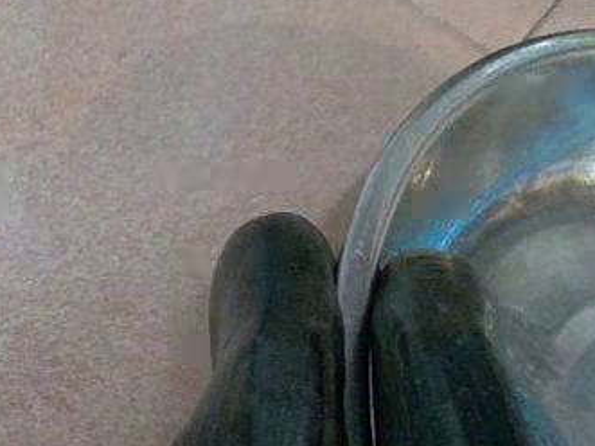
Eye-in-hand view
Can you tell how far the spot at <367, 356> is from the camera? Roughly 3.5 inches
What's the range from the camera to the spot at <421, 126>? Roughly 4.6 inches
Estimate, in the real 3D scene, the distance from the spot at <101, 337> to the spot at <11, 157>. Roughly 1.8 inches
